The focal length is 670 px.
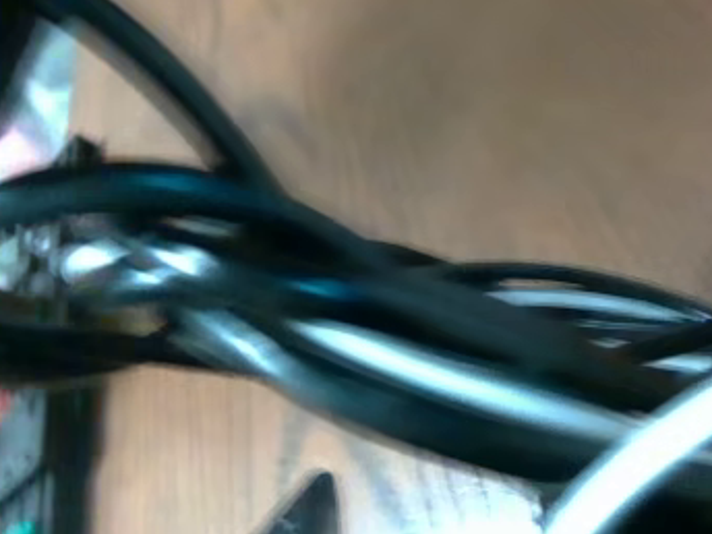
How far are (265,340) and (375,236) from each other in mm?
215

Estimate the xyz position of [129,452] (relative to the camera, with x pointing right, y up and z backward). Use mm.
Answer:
(-119, -99, -366)

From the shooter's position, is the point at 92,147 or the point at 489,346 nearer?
the point at 489,346

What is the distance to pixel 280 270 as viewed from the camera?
0.08 meters

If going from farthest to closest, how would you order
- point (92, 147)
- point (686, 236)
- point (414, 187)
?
point (92, 147), point (414, 187), point (686, 236)

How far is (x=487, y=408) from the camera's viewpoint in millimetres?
77

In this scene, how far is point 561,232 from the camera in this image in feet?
0.75

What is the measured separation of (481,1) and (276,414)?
209mm

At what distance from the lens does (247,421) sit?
1.008 ft

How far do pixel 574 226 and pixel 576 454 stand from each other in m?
0.16

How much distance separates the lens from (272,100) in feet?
1.35

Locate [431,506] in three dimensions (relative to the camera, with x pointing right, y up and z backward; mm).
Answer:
(25, -80, -221)

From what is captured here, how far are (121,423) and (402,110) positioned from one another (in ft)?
0.75

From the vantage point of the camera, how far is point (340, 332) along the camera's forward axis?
0.08m

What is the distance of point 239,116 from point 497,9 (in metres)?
0.19

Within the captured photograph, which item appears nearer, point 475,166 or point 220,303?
point 220,303

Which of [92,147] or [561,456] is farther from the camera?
[92,147]

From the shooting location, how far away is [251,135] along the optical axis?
0.41 meters

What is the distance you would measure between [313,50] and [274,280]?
342 millimetres

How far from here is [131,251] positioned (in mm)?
80

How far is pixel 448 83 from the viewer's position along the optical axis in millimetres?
302

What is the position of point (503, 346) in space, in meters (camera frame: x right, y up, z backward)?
(0.018, -0.010, -0.079)

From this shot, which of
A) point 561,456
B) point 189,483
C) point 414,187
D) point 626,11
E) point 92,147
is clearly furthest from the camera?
point 92,147
